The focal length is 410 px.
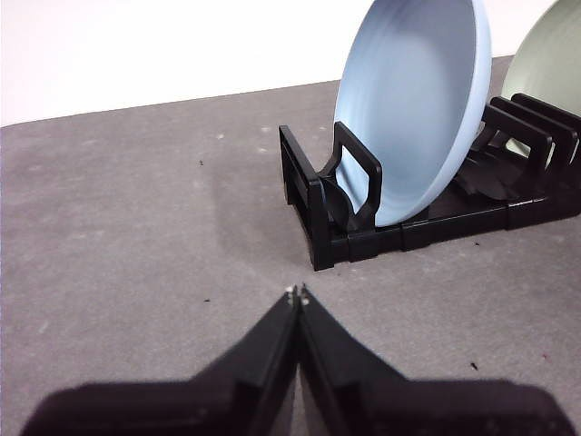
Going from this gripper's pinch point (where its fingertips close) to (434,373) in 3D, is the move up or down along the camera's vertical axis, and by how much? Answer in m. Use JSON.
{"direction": "down", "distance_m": 0.062}

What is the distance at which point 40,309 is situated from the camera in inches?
11.91

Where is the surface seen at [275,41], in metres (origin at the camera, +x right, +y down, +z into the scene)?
(-0.037, -0.296, 0.692)

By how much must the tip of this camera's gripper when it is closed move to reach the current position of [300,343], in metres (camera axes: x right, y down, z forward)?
(0.001, 0.008, -0.019)

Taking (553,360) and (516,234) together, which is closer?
(553,360)

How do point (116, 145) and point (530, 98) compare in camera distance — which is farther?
point (116, 145)

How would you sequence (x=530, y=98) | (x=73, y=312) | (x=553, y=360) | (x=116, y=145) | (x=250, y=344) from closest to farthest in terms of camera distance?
(x=250, y=344), (x=553, y=360), (x=73, y=312), (x=530, y=98), (x=116, y=145)

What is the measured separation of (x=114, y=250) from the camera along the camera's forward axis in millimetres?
357

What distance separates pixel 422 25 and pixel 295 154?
141 mm

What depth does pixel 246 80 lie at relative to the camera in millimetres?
715

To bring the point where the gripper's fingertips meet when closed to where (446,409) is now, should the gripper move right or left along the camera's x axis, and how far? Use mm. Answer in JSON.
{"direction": "right", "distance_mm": 19}

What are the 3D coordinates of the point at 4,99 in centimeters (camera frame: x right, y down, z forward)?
(-46.3, -18.9, 65.3)

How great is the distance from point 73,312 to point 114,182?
205 mm

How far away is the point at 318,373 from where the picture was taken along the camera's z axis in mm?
88

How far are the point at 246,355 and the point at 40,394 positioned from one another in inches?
8.77

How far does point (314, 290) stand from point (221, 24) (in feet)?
1.738

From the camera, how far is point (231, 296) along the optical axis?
0.301 m

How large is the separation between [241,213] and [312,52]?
43.6 centimetres

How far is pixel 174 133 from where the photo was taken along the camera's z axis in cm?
57.4

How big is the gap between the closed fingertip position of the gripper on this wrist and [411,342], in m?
0.151

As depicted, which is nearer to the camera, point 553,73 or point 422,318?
point 422,318

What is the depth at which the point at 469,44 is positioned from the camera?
248 millimetres

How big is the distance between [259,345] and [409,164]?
26.0cm

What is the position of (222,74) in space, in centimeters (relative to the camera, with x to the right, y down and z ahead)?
(-12.6, -24.5, 70.1)

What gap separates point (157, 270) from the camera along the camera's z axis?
0.331 metres

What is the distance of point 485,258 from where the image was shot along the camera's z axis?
1.037 ft

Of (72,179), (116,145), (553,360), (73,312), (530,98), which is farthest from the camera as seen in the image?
(116,145)
